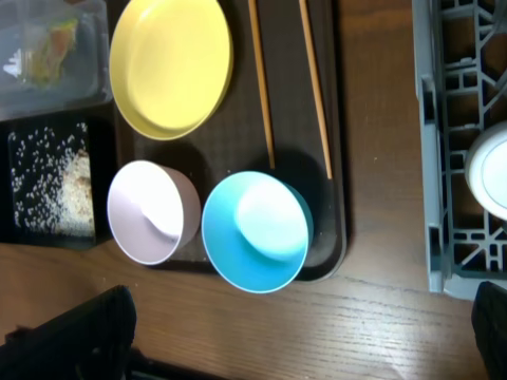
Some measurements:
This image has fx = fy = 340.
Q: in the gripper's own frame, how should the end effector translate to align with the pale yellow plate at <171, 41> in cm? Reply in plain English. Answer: For the TCP to aim directly at the pale yellow plate, the required in-plane correction is 15.4 centimetres left and 6.2 centimetres up.
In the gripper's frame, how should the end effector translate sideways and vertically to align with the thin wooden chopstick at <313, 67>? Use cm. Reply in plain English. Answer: The sideways and vertical offset from the gripper's axis to the thin wooden chopstick at <313, 67> is 1.4 centimetres right and 4.0 centimetres up.
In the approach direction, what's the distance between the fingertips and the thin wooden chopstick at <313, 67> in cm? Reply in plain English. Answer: Along the gripper's pointing direction, the thin wooden chopstick at <313, 67> lies ahead of the fingertips by 28.7 centimetres.
